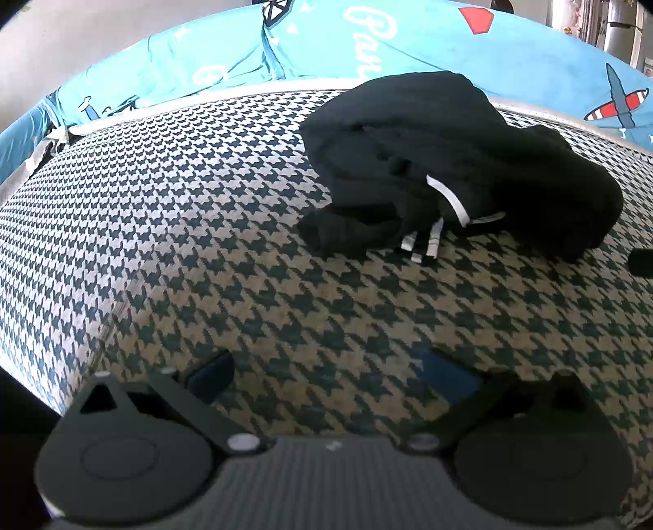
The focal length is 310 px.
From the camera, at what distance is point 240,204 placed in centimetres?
24.1

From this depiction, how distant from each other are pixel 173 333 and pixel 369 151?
0.622ft

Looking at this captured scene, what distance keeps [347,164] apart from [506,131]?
12.5 cm

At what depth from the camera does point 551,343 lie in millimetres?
148

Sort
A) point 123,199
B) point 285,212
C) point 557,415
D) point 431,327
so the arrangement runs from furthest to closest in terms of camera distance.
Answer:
1. point 123,199
2. point 285,212
3. point 431,327
4. point 557,415

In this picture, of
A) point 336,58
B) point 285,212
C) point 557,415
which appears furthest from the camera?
point 336,58

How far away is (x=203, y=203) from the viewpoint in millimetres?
248

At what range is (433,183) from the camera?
0.630ft

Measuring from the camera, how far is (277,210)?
0.23 meters

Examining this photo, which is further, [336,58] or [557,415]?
[336,58]

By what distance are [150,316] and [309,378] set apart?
0.12 meters

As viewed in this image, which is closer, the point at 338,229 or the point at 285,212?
the point at 338,229

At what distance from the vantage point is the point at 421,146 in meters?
0.19

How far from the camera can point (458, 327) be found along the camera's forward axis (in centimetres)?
16.2

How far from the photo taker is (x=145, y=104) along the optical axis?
1.463 ft

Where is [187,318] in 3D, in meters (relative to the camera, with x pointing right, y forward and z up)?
(-0.092, 0.177, -0.023)

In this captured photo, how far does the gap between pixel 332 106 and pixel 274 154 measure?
0.08 m

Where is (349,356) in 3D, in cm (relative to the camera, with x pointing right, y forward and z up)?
(0.8, 15.7, -3.9)

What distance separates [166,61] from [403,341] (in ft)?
2.01

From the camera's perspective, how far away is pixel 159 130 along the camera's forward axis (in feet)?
1.21

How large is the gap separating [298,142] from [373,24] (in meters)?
0.27

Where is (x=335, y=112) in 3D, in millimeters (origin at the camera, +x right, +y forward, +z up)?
(1, 229, 141)

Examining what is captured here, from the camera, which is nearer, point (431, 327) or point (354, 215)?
point (431, 327)
